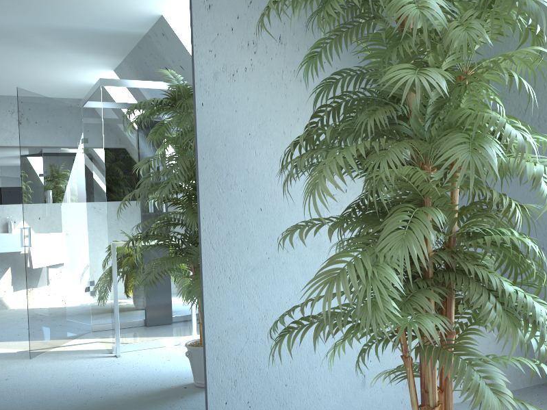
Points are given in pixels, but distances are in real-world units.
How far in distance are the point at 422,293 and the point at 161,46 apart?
158 centimetres

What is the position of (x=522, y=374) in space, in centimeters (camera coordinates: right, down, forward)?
(142, 97, 342)

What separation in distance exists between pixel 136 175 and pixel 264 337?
923 millimetres

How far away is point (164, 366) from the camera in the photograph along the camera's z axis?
256 centimetres

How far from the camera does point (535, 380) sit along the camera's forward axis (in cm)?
347

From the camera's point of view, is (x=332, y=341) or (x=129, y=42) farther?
(x=332, y=341)

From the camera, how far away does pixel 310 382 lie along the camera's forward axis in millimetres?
2840

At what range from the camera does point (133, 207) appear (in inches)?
99.2

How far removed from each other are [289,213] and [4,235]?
120cm

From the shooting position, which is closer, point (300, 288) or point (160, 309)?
point (160, 309)

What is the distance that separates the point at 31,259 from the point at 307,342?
50.2 inches

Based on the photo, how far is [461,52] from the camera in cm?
168

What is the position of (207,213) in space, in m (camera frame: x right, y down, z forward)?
(-0.29, 0.04, 2.64)

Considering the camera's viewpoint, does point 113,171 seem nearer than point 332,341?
Yes

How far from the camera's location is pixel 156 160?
8.42ft

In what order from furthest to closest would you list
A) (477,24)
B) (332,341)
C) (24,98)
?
(332,341) > (24,98) > (477,24)

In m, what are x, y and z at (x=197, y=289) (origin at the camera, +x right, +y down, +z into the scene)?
(-0.33, 0.37, 2.63)

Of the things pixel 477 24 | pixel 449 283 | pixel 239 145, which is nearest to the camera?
pixel 477 24

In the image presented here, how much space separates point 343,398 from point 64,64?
1954 mm

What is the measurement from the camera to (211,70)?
2662 millimetres

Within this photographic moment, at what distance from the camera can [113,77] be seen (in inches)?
98.3

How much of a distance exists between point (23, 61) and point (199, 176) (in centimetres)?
81

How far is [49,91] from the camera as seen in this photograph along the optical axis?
7.85ft
